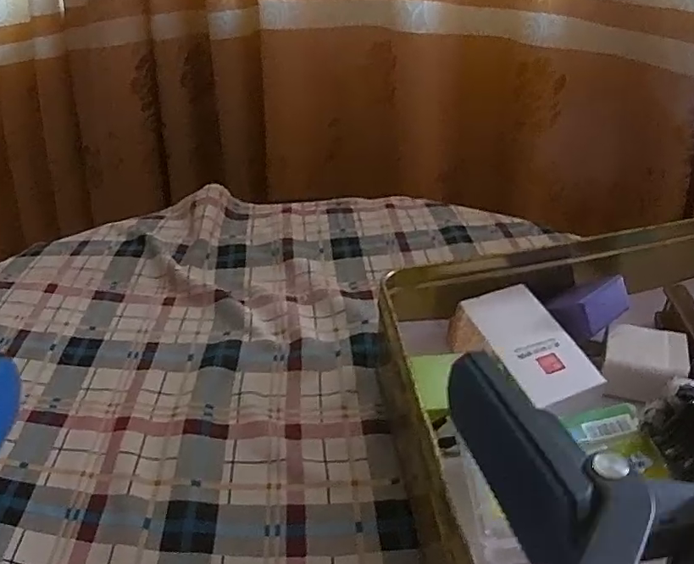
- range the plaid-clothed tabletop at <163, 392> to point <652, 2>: 59.6 centimetres.
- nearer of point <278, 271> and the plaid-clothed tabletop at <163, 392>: The plaid-clothed tabletop at <163, 392>.
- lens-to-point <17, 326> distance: 26.5 centimetres.
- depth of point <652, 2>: 44.2 centimetres.
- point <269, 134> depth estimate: 58.2 centimetres.
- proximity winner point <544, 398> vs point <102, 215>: Point <544, 398>.
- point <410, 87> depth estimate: 51.8 centimetres.
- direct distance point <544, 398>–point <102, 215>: 69.0 centimetres.
